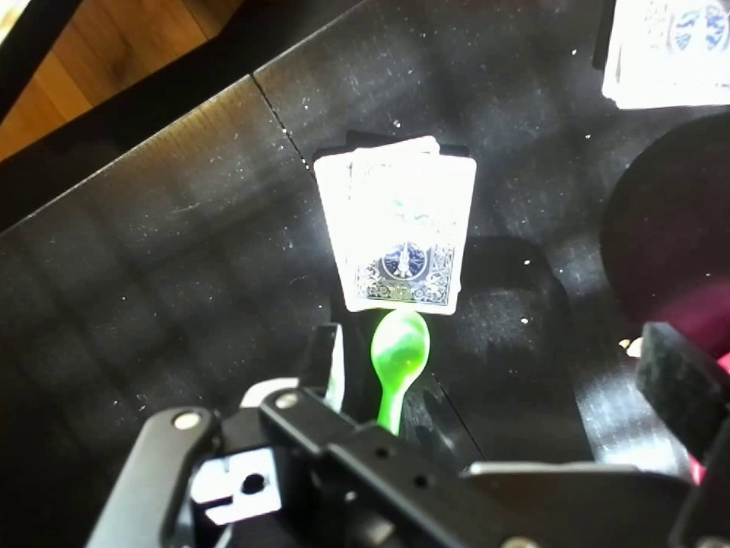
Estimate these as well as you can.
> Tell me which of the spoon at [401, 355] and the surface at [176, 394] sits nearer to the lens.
That's the spoon at [401, 355].
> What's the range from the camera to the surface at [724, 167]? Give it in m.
Estimated at 0.271 m.
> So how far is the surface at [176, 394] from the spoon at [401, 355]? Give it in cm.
About 15.1 cm, straight-line.
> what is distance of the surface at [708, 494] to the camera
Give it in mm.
Maybe 76 mm.
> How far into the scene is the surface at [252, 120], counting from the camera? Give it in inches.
Estimated at 11.4 in.
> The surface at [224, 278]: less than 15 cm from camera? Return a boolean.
false
